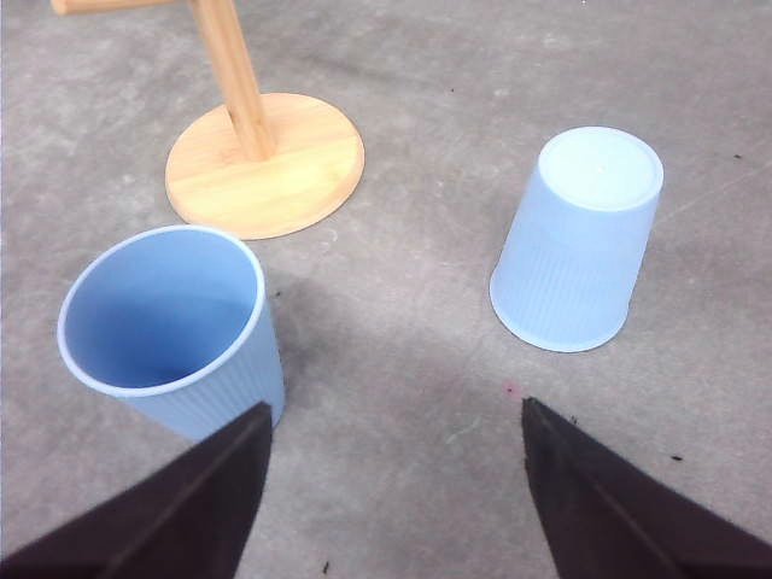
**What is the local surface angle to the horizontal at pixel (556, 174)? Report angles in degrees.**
9

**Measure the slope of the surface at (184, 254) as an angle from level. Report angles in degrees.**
82

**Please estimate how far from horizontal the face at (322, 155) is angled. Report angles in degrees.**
2

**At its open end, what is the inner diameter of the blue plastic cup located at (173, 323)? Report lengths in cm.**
7.6

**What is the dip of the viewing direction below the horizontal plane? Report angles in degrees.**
55

